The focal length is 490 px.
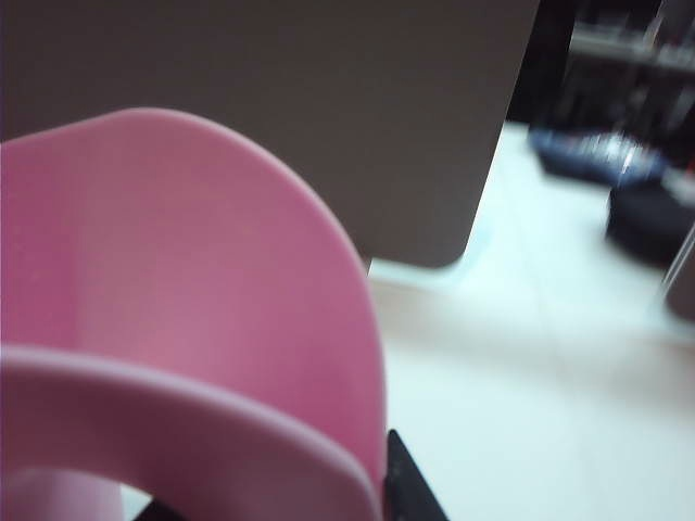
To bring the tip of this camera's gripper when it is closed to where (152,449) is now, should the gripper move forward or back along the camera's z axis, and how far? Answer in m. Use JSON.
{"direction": "back", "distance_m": 0.044}

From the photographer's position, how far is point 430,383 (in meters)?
0.413

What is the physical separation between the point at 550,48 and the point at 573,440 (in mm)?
2380

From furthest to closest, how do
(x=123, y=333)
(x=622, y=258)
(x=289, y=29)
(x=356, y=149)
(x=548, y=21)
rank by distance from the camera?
(x=548, y=21) > (x=622, y=258) > (x=356, y=149) > (x=289, y=29) > (x=123, y=333)

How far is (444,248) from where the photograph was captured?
497mm

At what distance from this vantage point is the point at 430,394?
15.88 inches

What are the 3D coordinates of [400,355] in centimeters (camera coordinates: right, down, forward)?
(4.1, 8.6, 43.7)

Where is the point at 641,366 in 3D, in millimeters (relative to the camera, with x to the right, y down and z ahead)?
(276, 103, 476)

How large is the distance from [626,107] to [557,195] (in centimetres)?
290.6

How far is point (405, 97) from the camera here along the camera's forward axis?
42.4 cm

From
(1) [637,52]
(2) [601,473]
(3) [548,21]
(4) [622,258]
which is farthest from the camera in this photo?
(1) [637,52]

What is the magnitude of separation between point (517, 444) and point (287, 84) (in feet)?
1.144

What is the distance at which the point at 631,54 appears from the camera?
302.9cm

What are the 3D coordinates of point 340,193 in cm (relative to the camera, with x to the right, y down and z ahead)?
(-1.3, -6.3, 47.9)

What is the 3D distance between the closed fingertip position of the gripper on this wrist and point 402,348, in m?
0.356

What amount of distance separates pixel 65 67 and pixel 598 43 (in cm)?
333.3

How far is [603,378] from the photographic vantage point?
0.452 meters

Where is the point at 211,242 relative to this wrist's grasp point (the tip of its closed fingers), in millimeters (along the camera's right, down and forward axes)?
(-19, -40, 1)

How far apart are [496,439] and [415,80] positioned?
0.966 feet

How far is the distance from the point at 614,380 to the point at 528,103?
229.8 centimetres

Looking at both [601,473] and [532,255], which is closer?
[601,473]

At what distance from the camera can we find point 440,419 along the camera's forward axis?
382 millimetres

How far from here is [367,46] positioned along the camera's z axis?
406 millimetres

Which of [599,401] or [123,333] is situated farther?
[599,401]

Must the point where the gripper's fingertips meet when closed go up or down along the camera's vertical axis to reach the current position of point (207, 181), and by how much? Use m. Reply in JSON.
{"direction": "up", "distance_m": 0.052}

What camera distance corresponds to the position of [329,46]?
0.410 metres
